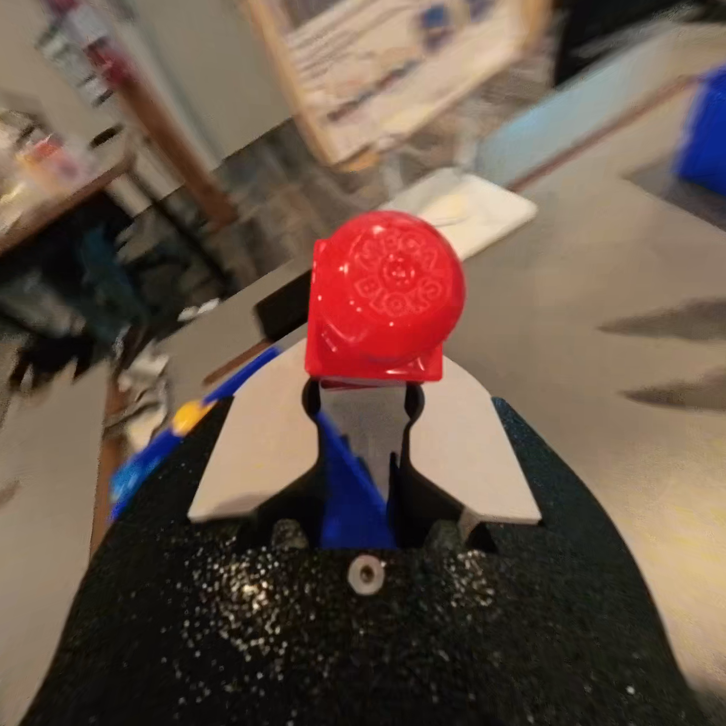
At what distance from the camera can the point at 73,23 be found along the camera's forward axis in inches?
54.55

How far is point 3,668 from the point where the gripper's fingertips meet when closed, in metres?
0.53

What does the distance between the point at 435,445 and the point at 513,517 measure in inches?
0.87

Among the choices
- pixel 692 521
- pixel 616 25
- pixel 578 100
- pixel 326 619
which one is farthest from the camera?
pixel 616 25

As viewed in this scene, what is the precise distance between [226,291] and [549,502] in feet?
6.60

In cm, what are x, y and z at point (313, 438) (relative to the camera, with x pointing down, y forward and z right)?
(2.0, 7.9, -1.3)

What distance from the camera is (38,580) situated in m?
0.36

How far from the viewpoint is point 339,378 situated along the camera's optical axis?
0.285ft

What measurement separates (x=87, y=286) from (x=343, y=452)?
2.14 metres

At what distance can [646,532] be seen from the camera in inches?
9.16

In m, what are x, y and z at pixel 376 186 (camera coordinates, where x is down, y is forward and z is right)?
(-1.106, 1.910, 0.087)

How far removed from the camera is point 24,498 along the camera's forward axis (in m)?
0.44

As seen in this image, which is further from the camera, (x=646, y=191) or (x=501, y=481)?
(x=646, y=191)

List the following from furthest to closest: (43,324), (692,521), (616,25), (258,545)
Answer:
(43,324), (616,25), (692,521), (258,545)

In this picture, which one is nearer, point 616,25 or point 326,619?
point 326,619

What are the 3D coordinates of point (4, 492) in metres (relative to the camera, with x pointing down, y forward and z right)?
(0.198, 0.465, -0.548)

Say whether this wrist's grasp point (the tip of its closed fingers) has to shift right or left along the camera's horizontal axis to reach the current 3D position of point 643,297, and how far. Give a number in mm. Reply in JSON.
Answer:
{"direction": "right", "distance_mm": 300}

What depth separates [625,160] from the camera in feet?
1.43

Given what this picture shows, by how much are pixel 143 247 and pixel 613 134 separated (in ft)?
10.60

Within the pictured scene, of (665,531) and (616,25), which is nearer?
(665,531)

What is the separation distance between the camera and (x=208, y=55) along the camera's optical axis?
2.62 metres

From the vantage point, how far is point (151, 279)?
2236 millimetres

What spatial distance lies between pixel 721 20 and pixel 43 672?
166.6 centimetres

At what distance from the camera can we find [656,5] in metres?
0.95

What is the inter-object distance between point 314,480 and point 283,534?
14mm

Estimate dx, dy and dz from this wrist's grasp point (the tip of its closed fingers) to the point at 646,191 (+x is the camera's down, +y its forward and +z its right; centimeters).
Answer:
(-21.4, 25.2, 36.8)

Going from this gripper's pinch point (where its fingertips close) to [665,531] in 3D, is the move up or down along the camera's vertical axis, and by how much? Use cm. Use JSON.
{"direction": "down", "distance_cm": 13.6}
